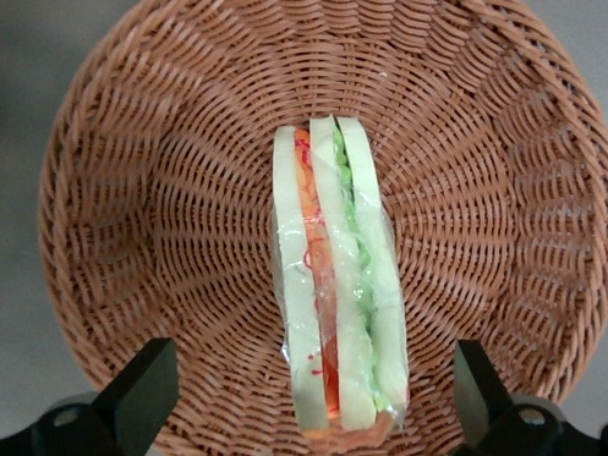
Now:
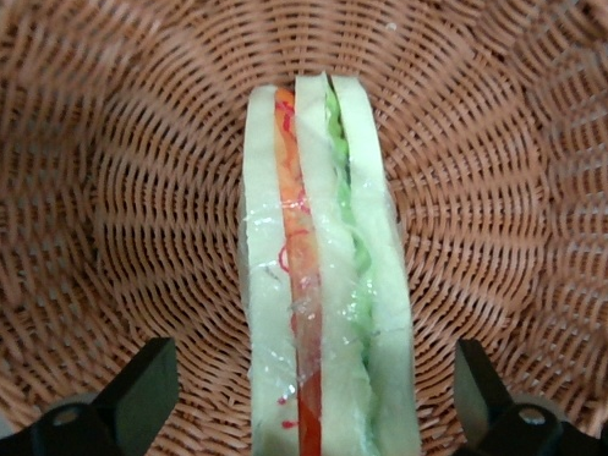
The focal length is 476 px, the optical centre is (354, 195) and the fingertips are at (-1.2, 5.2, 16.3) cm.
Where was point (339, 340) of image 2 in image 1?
[348, 315]
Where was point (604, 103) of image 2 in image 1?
[549, 130]
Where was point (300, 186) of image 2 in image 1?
[316, 205]
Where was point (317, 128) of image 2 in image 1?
[327, 160]
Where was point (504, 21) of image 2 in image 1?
[471, 68]
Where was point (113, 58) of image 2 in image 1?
[166, 108]
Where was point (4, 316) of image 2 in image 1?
[93, 311]
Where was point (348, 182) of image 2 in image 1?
[352, 201]
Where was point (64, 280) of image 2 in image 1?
[133, 283]
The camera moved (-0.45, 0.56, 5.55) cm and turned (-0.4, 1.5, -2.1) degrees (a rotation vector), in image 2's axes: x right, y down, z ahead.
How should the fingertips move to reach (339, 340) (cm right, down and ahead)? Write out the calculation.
Match in image 1: (348, 315)
Lens distortion: small
With the camera's turn undone = (348, 315) rotated by (0.4, -1.5, 2.1) degrees = (331, 311)
Disparity in y = 311 - 340 = -29 px
Pixels from centre = 311 - 195 = 116 px
Depth = (focal length * move down - pixels from centre * move ahead) / disparity = (476 * 0.56 - 116 * 5.55) / (-29) = (266.56 - 643.8) / (-29) = -377.24 / (-29) = 13.0 cm
Right of the camera = (x - centre x) * depth / focal length = (339 - 354) * 13.0 / 476 = -0.4 cm
Down from the camera = (y - centre y) * depth / focal length = (340 - 195) * 13.0 / 476 = 4.0 cm
Offset = (right, down, depth) - fingertips = (-0.4, 4.0, 13.0) - (-1.2, 5.2, 16.3) = (0.8, -1.2, -3.3) cm
Would the fingertips close on that exact spot? maybe
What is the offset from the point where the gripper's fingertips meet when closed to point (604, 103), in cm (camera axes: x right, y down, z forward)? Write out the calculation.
Match in image 1: (549, 130)
Lens distortion: small
With the camera's turn undone = (549, 130) rotated by (0.4, -1.5, 2.1) degrees = (537, 134)
Disparity in x = 537 - 604 = -67 px
Pixels from centre = 537 - 354 = 183 px
Depth = (focal length * move right - pixels from centre * move ahead) / disparity = (476 * (-0.45) - 183 * 5.55) / (-67) = (-214.2 - 1015.65) / (-67) = -1229.85 / (-67) = 18.4 cm
Right of the camera = (x - centre x) * depth / focal length = (604 - 354) * 18.4 / 476 = 9.7 cm
Down from the camera = (y - centre y) * depth / focal length = (103 - 195) * 18.4 / 476 = -3.6 cm
Offset = (right, down, depth) - fingertips = (9.7, -3.6, 18.4) - (-1.2, 5.2, 16.3) = (10.9, -8.8, 2.1) cm
Would the fingertips close on that exact spot? no
